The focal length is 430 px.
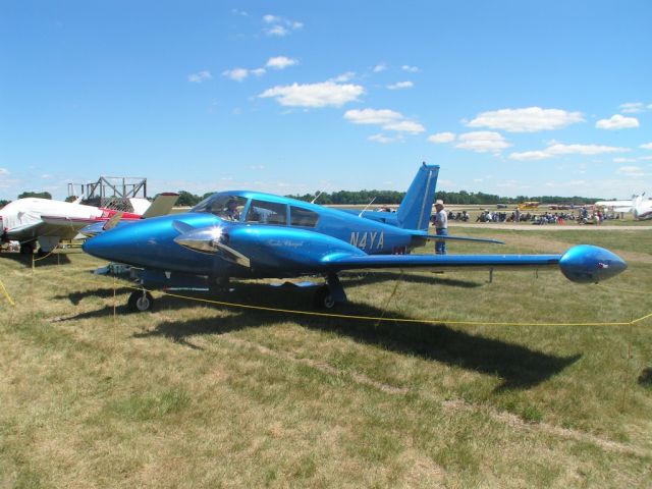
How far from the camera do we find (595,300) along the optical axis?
10.1m

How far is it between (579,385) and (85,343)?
22.1 ft

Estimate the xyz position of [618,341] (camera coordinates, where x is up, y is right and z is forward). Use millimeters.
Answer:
(-1556, 4683, 6879)

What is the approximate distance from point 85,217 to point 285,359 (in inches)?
541

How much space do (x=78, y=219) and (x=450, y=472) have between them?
16.4 m

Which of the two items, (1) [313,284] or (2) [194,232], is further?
(1) [313,284]

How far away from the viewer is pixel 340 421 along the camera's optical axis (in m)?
4.30

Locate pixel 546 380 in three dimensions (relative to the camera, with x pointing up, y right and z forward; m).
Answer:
(-1.70, 2.75, 5.37)

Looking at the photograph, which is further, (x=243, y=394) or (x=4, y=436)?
(x=243, y=394)

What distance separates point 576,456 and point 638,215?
2653 inches

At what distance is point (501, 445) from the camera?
394 cm

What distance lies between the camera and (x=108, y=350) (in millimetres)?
6062

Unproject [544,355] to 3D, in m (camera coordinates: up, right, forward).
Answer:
(-1.61, 3.18, 6.25)

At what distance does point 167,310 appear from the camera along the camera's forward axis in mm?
8422

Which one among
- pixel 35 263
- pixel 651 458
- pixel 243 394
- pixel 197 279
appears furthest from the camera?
pixel 35 263

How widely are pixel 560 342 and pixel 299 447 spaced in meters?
4.97

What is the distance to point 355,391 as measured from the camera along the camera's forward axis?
16.3 feet

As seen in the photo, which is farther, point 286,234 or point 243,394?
point 286,234

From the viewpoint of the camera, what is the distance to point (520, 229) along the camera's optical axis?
3859 centimetres

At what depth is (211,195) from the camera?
855 centimetres

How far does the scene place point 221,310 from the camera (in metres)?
8.45

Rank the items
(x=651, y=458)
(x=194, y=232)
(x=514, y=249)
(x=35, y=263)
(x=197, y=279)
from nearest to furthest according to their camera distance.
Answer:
1. (x=651, y=458)
2. (x=194, y=232)
3. (x=197, y=279)
4. (x=35, y=263)
5. (x=514, y=249)

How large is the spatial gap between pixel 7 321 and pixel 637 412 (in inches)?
368
